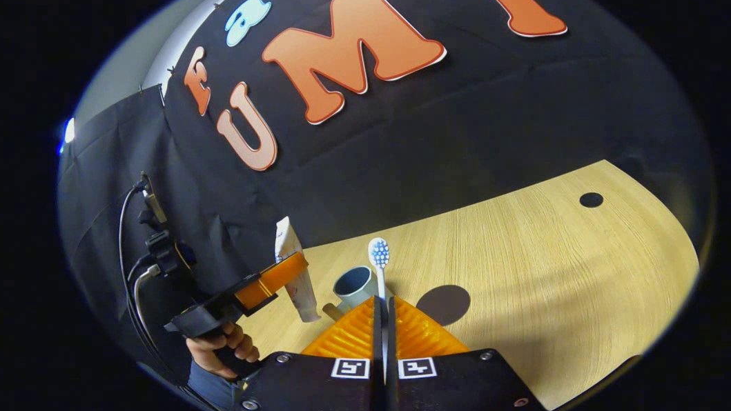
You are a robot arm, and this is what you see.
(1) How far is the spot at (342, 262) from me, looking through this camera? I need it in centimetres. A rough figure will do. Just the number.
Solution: 56
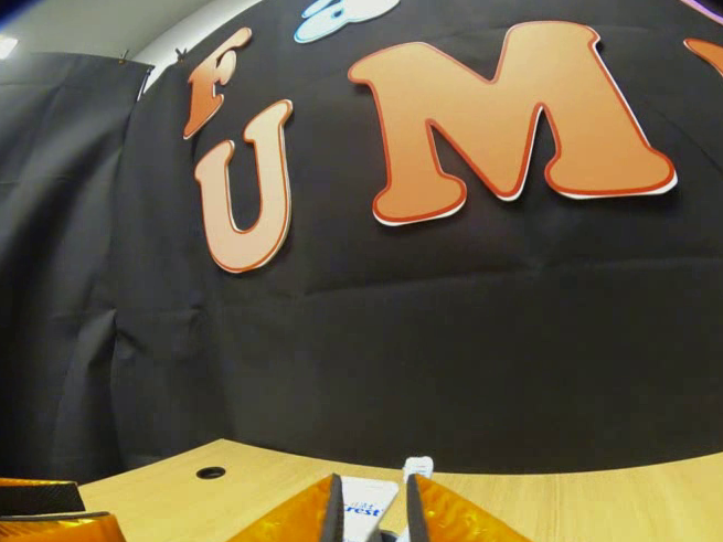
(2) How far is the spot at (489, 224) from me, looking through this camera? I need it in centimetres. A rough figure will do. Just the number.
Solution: 34
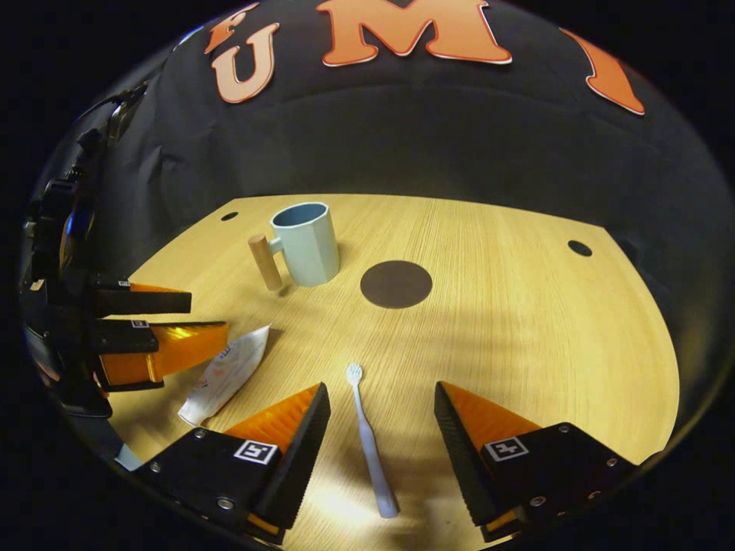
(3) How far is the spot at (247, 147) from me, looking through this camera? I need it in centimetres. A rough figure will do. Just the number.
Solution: 51
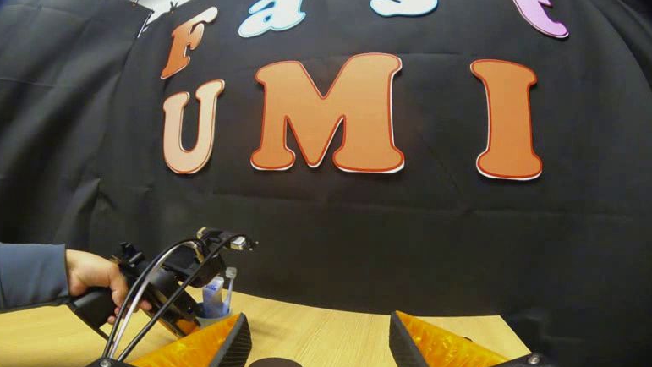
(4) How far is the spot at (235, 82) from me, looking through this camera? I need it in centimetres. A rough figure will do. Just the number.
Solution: 62
